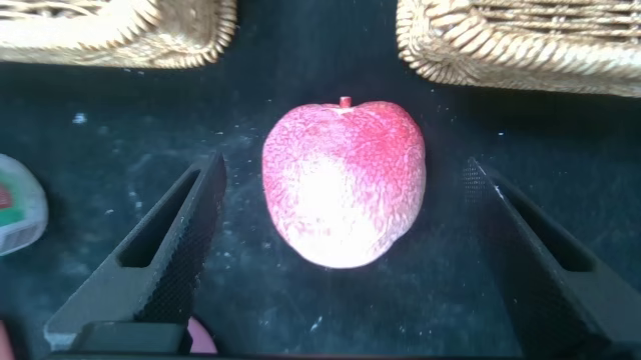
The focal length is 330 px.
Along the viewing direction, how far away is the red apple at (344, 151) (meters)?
Close to 0.107 m.
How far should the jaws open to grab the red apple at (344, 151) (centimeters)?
Just about 6.1 cm.
